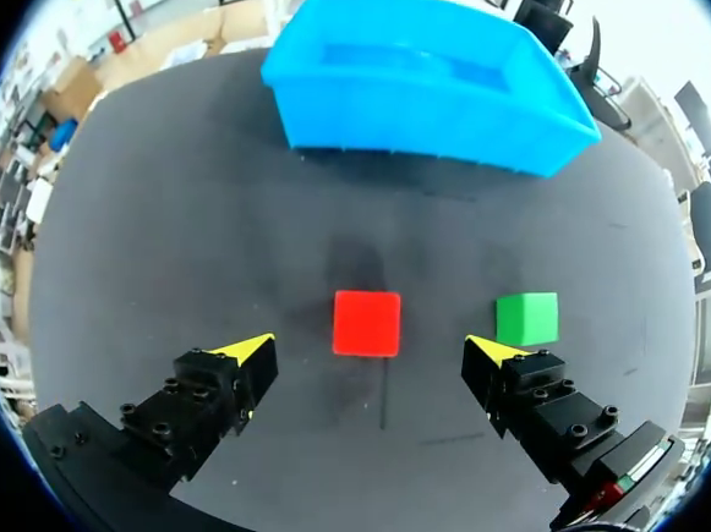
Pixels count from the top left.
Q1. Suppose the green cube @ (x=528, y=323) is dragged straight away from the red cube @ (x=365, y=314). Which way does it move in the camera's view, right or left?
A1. Right.

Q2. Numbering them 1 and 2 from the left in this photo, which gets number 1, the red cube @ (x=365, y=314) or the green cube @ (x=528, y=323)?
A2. The red cube.

